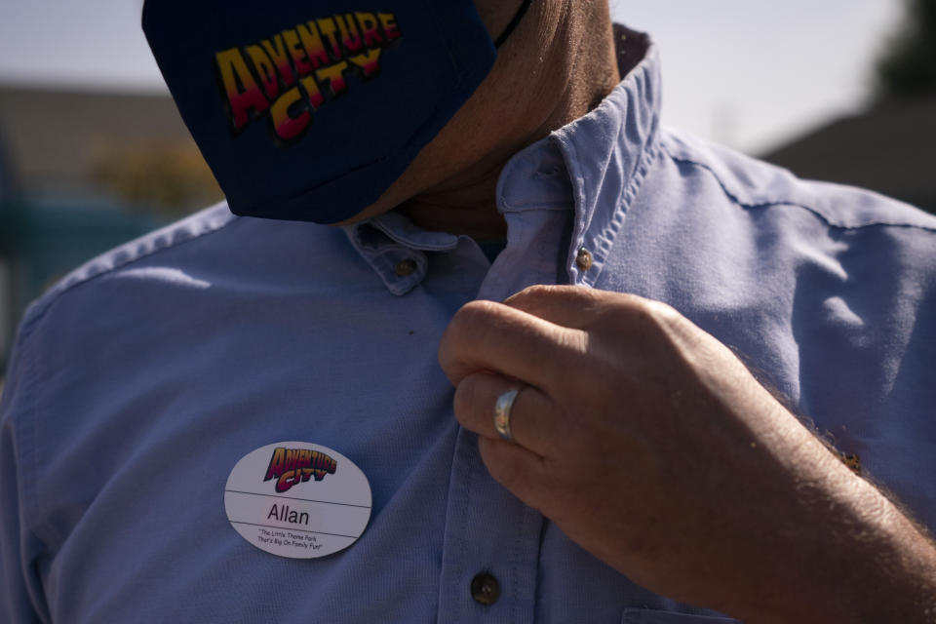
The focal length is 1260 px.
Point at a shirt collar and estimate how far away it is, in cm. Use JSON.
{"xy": [552, 176], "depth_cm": 62.2}
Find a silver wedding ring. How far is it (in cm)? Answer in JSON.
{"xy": [505, 412], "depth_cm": 51.3}
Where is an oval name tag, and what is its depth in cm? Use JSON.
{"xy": [298, 500], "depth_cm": 59.1}
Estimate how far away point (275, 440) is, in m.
0.61
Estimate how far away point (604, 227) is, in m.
0.63
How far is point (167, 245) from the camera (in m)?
0.72
